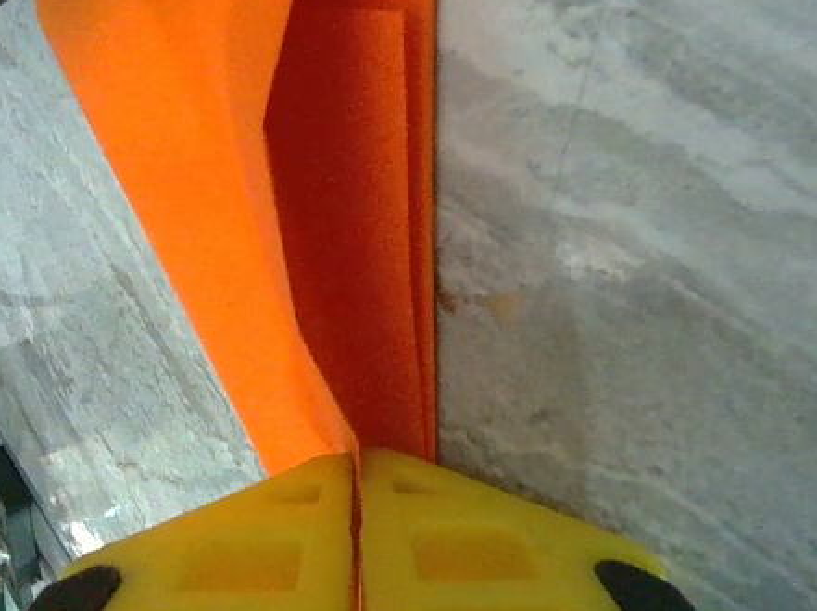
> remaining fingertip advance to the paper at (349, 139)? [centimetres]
1.0cm
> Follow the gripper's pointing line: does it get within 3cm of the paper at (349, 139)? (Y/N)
N
